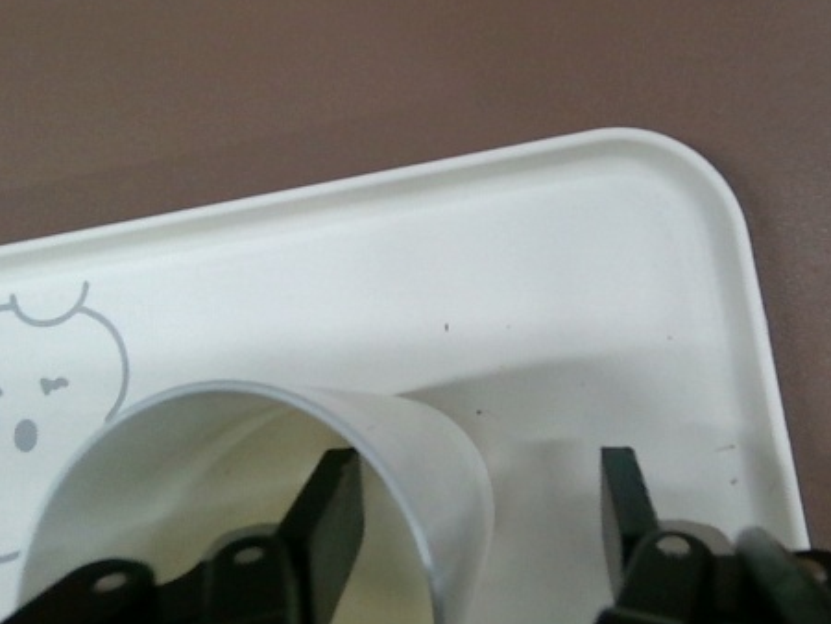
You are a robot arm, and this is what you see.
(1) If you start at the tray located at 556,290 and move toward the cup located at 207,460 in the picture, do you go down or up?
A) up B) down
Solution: B)
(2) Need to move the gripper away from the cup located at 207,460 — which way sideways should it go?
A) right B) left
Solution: A)
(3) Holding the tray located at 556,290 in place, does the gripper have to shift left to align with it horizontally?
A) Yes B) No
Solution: B)
